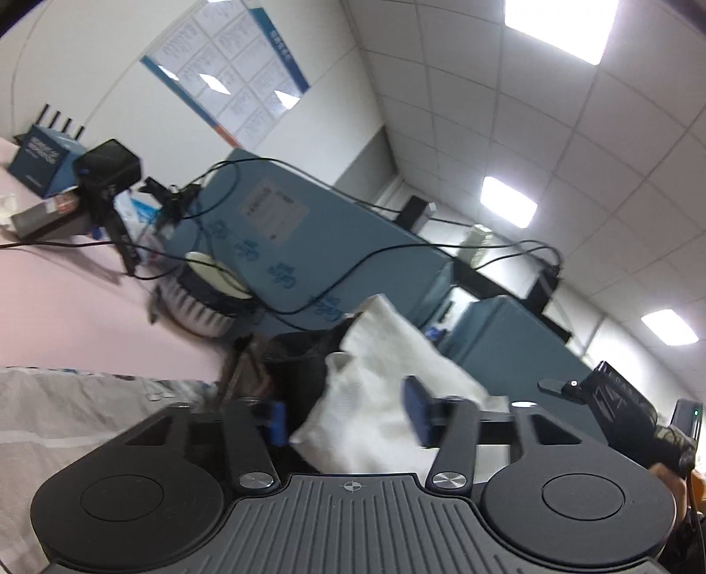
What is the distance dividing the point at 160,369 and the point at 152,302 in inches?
6.58

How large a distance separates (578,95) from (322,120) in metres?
2.05

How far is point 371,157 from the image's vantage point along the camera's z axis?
3.44 meters

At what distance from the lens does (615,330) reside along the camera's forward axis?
126.39 inches

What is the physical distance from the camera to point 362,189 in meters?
3.73

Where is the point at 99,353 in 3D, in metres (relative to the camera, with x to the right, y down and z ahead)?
(-0.209, 0.040, 0.207)

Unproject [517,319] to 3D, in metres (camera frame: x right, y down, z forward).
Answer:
(0.210, 0.019, 0.392)

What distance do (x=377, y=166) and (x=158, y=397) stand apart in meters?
3.87

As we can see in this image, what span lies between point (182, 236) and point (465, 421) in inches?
23.82

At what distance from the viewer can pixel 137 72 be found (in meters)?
1.17

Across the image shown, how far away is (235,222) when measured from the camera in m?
0.52

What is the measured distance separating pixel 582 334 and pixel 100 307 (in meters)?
4.35

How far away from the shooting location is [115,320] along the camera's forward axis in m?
0.27

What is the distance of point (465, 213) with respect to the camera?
390.1cm

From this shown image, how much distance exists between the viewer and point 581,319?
3386mm

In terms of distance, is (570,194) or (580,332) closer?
(570,194)

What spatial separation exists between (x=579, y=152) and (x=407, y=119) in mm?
1691

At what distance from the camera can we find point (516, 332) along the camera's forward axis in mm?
390

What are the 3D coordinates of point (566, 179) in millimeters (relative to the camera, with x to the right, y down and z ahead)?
(1679, -993, 2104)

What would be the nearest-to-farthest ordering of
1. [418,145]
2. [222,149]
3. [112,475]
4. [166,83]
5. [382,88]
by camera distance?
1. [112,475]
2. [166,83]
3. [222,149]
4. [382,88]
5. [418,145]

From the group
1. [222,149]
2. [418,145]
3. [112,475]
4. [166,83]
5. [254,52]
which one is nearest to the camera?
[112,475]

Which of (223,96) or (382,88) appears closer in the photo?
(223,96)

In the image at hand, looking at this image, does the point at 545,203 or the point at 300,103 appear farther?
the point at 545,203
